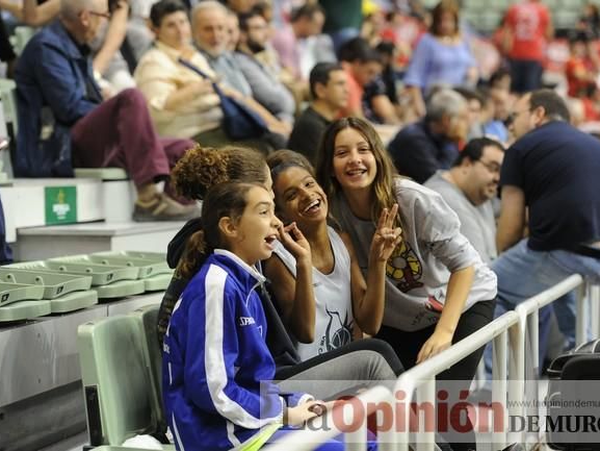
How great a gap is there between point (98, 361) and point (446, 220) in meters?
1.47

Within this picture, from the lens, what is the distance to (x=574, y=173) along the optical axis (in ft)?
28.5

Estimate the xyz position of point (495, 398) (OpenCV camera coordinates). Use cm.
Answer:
(58, 51, 632)

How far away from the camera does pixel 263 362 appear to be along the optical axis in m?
4.97

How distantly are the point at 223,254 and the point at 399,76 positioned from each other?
623 inches

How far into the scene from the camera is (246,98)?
1198 cm

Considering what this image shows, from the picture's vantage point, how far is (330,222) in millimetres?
6433

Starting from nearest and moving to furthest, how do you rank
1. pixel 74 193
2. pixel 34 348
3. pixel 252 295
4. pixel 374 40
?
1. pixel 252 295
2. pixel 34 348
3. pixel 74 193
4. pixel 374 40

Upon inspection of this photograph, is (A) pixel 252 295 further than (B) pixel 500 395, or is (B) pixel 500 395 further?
(B) pixel 500 395

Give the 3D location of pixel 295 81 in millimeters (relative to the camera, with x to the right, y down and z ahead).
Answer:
(-29, -1012, 15001)

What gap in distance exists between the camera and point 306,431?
3754 millimetres

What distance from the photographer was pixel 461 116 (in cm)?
1143

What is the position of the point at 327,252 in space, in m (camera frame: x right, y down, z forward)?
(0.08, 0.08, 6.25)

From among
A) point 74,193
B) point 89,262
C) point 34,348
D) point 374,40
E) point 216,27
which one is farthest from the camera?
point 374,40

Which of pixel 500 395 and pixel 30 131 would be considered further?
pixel 30 131

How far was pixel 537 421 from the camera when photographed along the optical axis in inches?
277

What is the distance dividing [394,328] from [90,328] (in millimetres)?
1697

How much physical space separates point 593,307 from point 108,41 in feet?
11.2

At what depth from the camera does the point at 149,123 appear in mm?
9489

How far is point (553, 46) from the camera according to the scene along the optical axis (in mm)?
28524

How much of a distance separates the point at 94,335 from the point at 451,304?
1412 millimetres

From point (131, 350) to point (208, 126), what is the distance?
5547mm

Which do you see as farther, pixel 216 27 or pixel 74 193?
pixel 216 27
